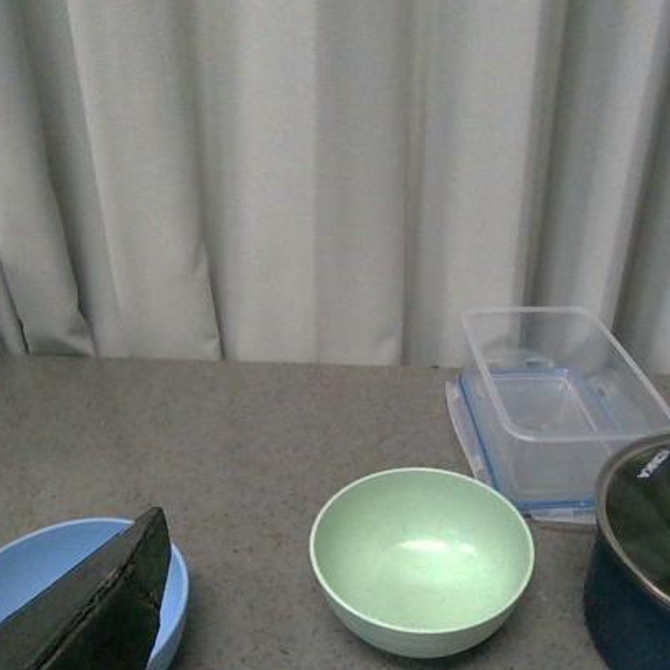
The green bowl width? 13.5 centimeters
